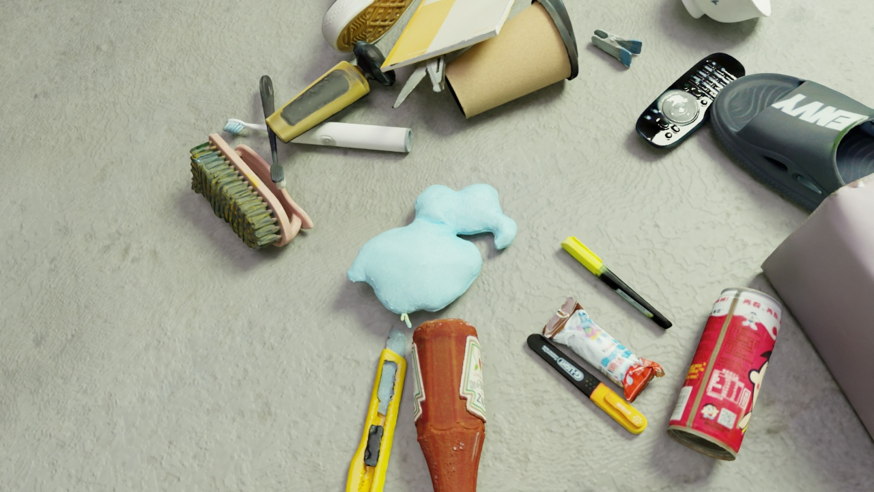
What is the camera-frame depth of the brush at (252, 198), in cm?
65.5
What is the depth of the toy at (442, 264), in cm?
60.0
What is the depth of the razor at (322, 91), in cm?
67.4
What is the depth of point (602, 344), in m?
0.534
